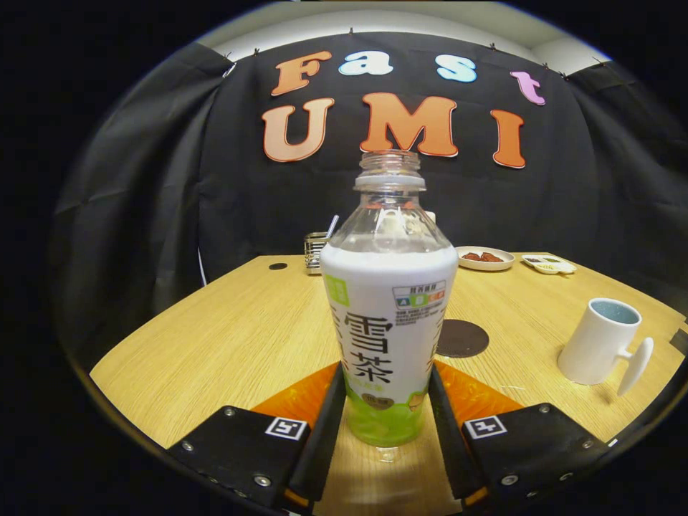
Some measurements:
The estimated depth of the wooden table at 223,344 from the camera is 28 centimeters.
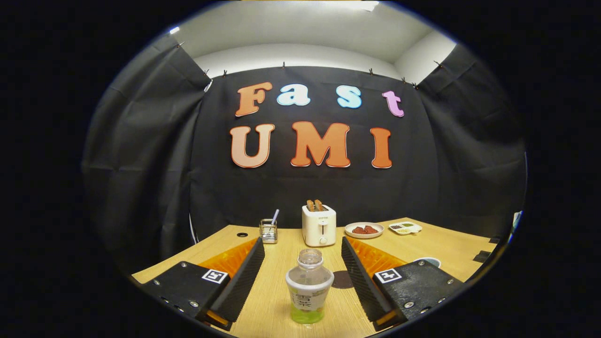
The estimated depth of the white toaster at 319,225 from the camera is 53 centimeters.
